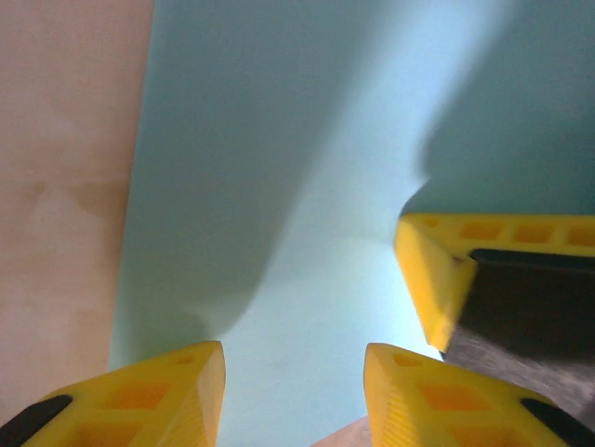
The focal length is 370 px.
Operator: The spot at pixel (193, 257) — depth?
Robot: 8.6 cm
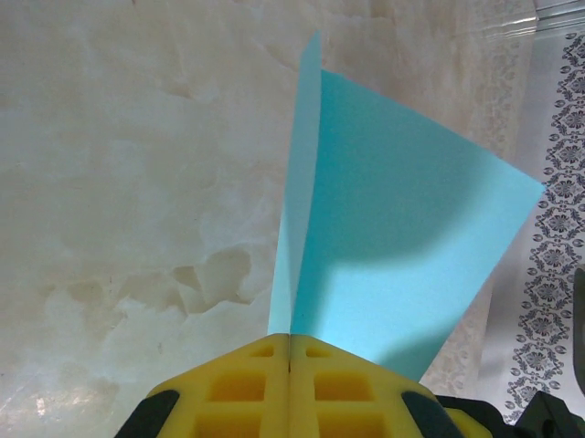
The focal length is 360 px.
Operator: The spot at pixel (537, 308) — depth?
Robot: 61.2 cm
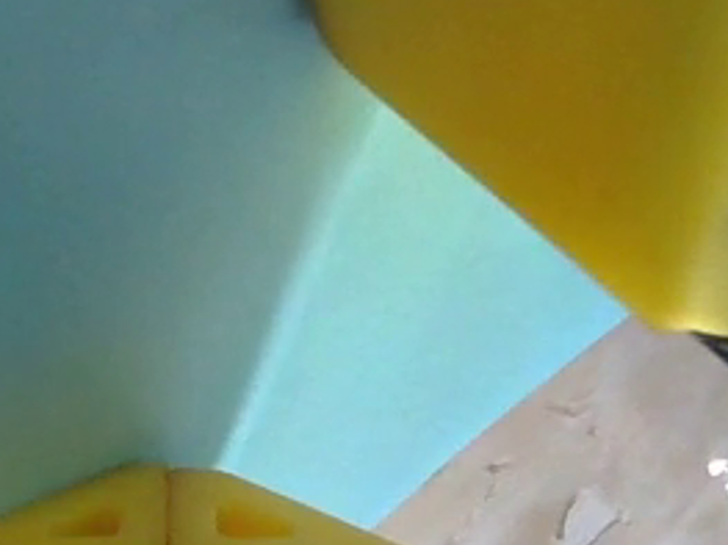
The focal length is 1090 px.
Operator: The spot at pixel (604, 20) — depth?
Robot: 6.7 cm
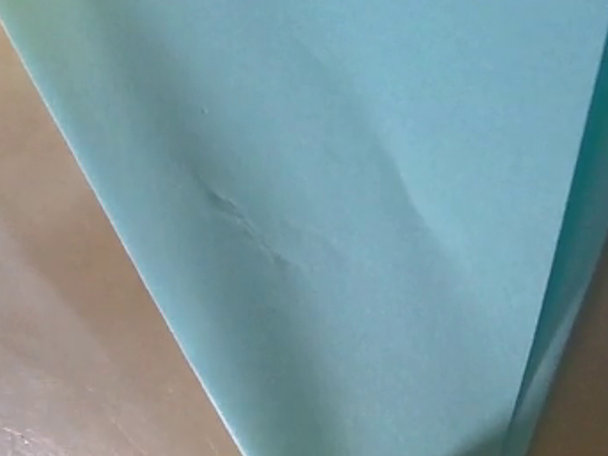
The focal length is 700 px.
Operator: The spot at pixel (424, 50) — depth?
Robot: 7.1 cm
